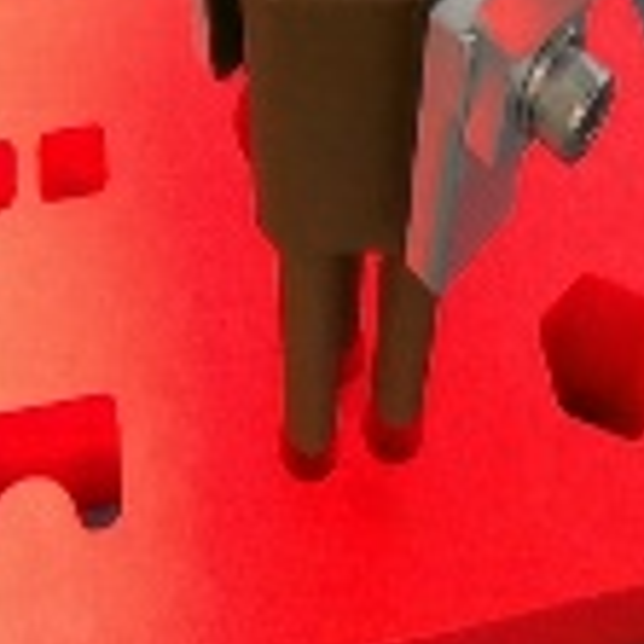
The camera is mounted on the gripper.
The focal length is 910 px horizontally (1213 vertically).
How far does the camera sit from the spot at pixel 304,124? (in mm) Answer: Maybe 136mm.
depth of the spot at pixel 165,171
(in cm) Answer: Maybe 24.5cm.
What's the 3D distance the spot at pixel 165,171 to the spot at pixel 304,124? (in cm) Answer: ~11.7cm
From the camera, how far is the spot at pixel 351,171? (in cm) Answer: 14.2cm, roughly.
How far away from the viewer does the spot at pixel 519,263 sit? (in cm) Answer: Roughly 23.8cm.
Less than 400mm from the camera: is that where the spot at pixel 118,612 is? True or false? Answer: true
